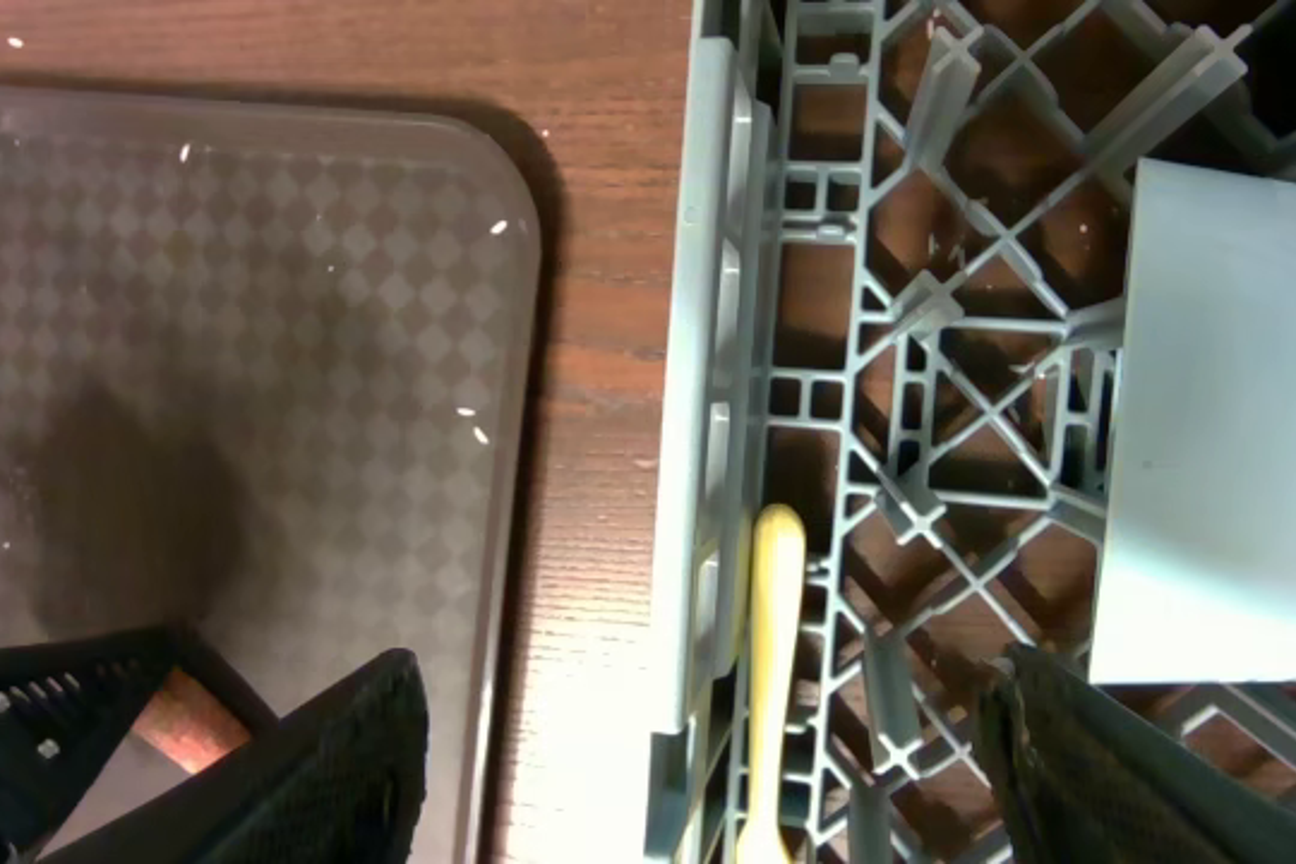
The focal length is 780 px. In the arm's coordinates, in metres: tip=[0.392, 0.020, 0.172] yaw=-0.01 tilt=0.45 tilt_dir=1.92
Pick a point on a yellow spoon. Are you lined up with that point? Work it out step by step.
Yellow spoon: pixel (778, 529)
Where the gripper would land: (778, 538)
Error right in the image ≈ 0.000 m
Error up in the image ≈ 0.003 m
Image right, in the arm's axes = (cos(yaw), sin(yaw)) = (cos(-0.01), sin(-0.01)) = (1.000, -0.010)
Image up, in the arm's axes = (-sin(yaw), cos(yaw)) = (0.010, 1.000)
Move = error right * image right + error up * image up = 0.000 * (1.000, -0.010) + 0.003 * (0.010, 1.000) = (0.000, 0.003) m
Goal = tip + move = (0.392, 0.020) + (0.000, 0.003) = (0.392, 0.023) m
Distance to move = sqrt(0.000^2 + 0.003^2) = 0.003 m
Lined up (within 0.02 m)? 0.003 < 0.02, so yes
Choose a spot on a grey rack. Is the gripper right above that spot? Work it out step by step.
Grey rack: pixel (762, 207)
Where the gripper would land: (778, 538)
Error right in the image ≈ -0.004 m
Error up in the image ≈ 0.097 m
Image right, in the arm's axes = (cos(yaw), sin(yaw)) = (cos(-0.01), sin(-0.01)) = (1.000, -0.010)
Image up, in the arm's axes = (-sin(yaw), cos(yaw)) = (0.010, 1.000)
Move = error right * image right + error up * image up = -0.004 * (1.000, -0.010) + 0.097 * (0.010, 1.000) = (-0.003, 0.097) m
Goal = tip + move = (0.392, 0.020) + (-0.003, 0.097) = (0.389, 0.117) m
Distance to move = sqrt((-0.003)^2 + 0.097^2) = 0.097 m
Lined up (within 0.02 m)? 0.097 >= 0.02, so no
